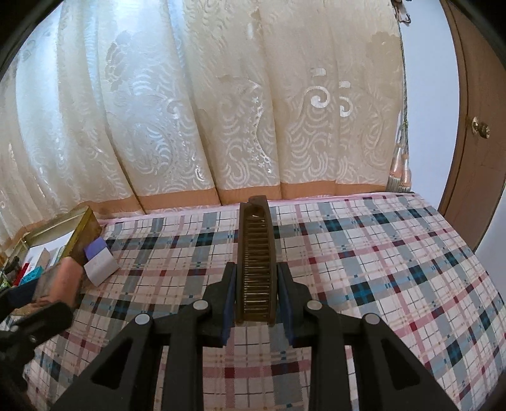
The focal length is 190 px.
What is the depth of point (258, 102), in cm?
21.4
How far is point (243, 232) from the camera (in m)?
0.135
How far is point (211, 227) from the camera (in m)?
0.264
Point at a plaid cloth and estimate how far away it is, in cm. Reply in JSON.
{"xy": [383, 254], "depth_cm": 19.5}
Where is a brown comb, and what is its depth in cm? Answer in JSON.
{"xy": [257, 277], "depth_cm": 11.4}
